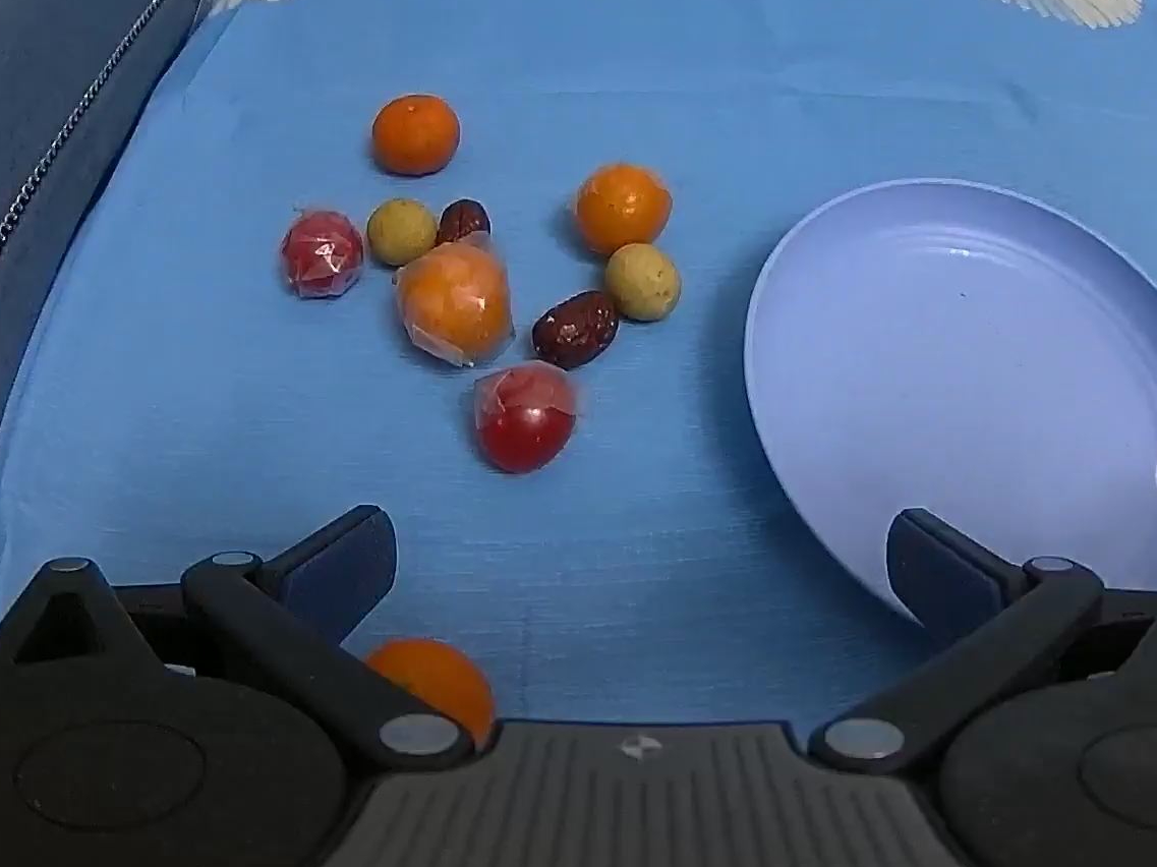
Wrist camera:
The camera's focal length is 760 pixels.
> Would the blue cloth located at [190, 411] have to move rightward in the picture to reach its centre?
yes
> If you stood in front of the camera, facing it, which way, right or left, would you turn your head to look straight at the plate located at [953, 351]?
left
